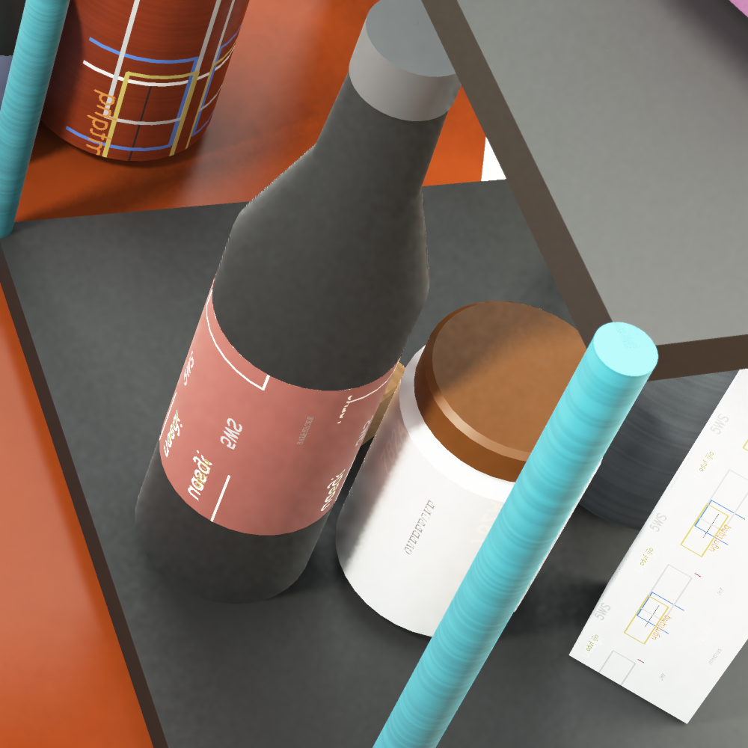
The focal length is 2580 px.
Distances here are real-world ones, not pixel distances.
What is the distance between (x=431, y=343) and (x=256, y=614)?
113 millimetres

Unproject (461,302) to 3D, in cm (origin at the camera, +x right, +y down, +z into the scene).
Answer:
(3.2, -2.6, 94.2)

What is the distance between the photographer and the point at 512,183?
21.58 inches

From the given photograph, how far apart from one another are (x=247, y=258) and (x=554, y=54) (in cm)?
19.0

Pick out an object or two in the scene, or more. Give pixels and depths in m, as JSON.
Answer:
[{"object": "bottle", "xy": [302, 329], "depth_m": 0.727}]

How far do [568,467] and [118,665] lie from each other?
324 millimetres

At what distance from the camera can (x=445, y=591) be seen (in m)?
0.820

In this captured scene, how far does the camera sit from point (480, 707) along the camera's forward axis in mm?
835

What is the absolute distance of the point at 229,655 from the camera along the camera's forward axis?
2.693ft

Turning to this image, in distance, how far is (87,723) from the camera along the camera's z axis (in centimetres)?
80.7

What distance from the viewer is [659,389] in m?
0.845

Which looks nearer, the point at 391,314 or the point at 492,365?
the point at 391,314

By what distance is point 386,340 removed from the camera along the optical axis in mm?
738

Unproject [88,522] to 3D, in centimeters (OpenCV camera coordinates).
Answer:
(-9.3, 4.9, 84.3)

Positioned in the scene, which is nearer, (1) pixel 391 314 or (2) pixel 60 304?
(1) pixel 391 314

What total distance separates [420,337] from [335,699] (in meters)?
0.159

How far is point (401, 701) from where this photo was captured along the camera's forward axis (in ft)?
2.016

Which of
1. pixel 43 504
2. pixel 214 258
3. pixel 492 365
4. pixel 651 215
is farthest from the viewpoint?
pixel 214 258
